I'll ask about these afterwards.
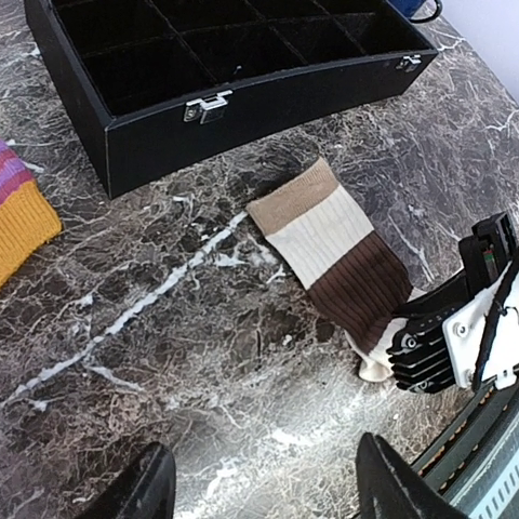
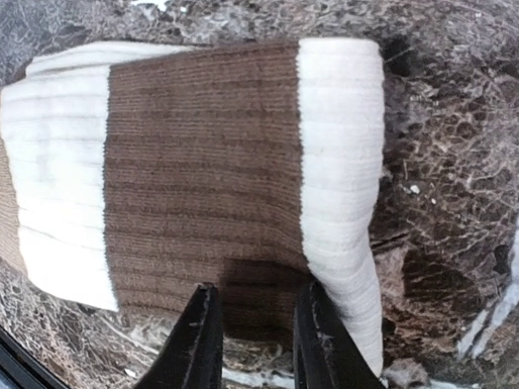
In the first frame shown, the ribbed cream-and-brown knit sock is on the right.
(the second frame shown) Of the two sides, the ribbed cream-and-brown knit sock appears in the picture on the left.
